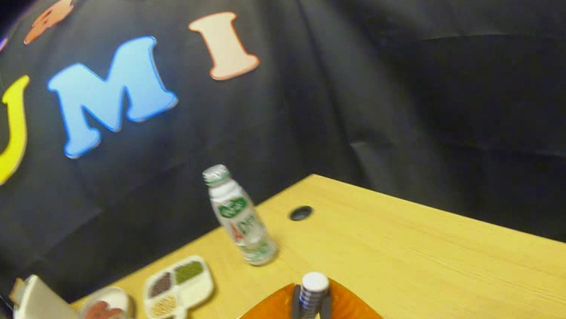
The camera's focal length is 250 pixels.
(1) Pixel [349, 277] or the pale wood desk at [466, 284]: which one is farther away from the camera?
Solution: Pixel [349, 277].
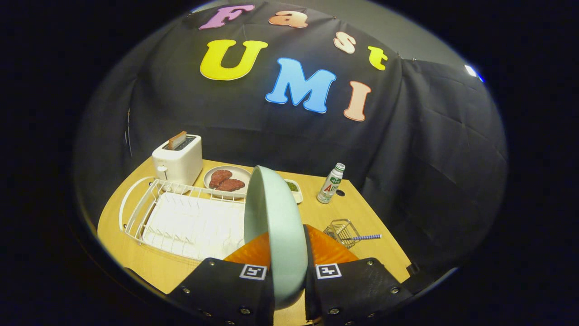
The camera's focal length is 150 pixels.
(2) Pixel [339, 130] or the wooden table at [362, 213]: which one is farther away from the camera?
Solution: Pixel [339, 130].
